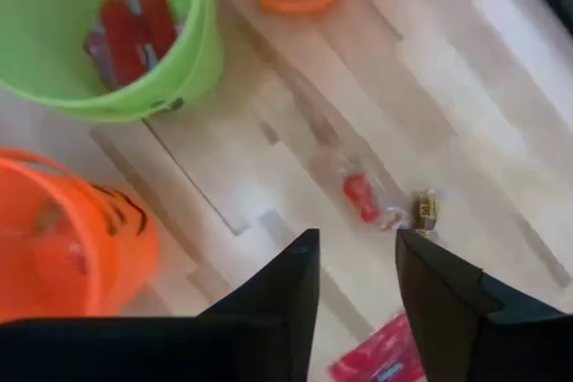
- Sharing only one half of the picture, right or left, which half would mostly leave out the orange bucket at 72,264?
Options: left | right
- right
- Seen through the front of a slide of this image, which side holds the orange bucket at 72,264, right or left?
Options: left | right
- left
